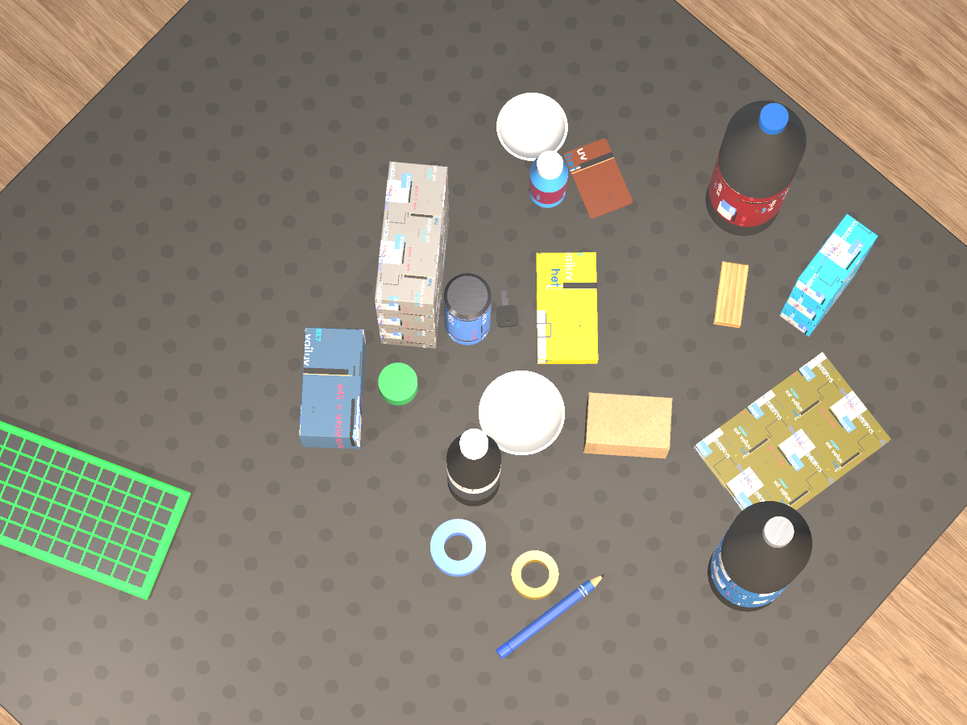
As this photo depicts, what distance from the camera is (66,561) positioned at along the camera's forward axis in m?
2.84

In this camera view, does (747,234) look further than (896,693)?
No

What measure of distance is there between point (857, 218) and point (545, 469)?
1.548 feet

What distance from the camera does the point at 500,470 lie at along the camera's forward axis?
2.81 metres

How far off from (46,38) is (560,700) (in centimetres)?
163.8

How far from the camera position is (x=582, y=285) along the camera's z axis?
290.4 centimetres

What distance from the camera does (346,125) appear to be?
116.92 inches

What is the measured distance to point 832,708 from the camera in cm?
374.1

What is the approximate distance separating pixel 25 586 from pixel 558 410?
0.64 metres

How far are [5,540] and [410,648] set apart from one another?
18.64 inches

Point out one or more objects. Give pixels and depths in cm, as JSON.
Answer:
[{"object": "box", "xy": [333, 387], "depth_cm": 283.0}]

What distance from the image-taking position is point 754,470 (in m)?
2.87

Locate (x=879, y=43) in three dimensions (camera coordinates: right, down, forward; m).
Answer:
(0.623, -0.502, 3.968)

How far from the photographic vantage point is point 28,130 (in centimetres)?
393.0

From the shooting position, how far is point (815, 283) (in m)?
2.75

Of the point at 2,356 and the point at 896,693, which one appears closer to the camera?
the point at 2,356

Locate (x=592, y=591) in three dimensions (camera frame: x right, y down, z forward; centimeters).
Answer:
(12.3, 25.9, 285.1)
